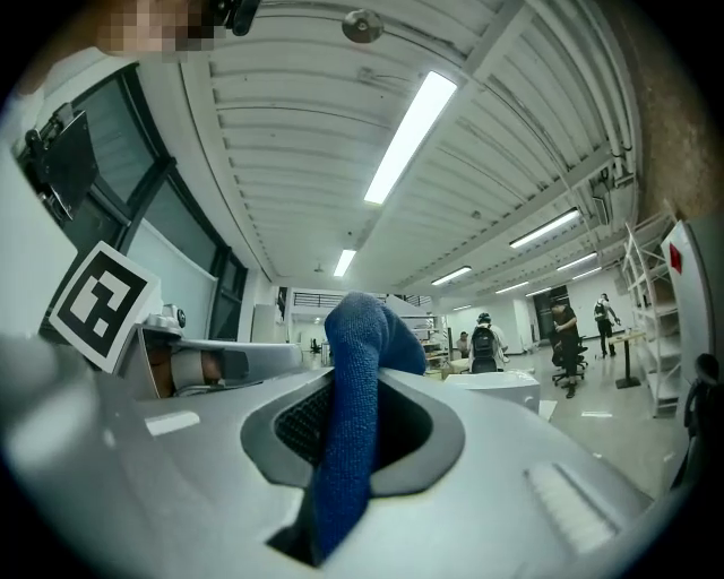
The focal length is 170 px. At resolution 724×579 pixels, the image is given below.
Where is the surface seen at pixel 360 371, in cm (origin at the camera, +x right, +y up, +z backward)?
(0.0, -4.5, -8.2)

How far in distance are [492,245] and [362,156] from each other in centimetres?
300.7

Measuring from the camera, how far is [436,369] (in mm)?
4289

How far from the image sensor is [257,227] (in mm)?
2296

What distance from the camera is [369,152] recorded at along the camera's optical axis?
4.310 feet

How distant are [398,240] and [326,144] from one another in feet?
6.193

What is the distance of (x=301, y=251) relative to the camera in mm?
3071

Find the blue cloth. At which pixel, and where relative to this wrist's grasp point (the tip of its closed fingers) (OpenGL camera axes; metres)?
(352, 420), offset (0.003, -0.012, 0.039)

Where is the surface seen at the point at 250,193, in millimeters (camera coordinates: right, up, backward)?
(-1299, 1064, -1672)

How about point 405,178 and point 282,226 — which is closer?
point 405,178

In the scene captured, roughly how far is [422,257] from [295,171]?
2.796 meters

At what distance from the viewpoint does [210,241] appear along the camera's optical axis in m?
1.904

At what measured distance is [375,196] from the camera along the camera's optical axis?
1429 mm

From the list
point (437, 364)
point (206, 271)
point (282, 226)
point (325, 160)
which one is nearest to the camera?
point (325, 160)

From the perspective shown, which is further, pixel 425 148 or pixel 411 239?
pixel 411 239

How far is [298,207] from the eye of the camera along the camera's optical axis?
198.1 cm

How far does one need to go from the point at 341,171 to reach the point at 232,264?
2538 mm

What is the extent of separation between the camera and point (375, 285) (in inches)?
181.80
